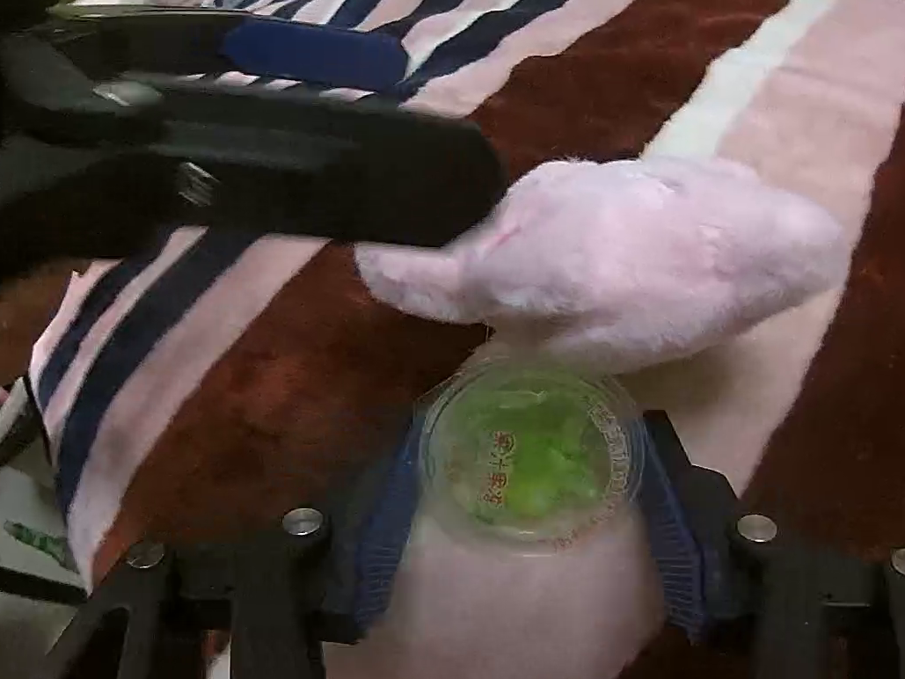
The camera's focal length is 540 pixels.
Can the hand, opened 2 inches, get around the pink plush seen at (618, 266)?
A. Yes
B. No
A.
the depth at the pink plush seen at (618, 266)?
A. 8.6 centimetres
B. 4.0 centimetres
A.
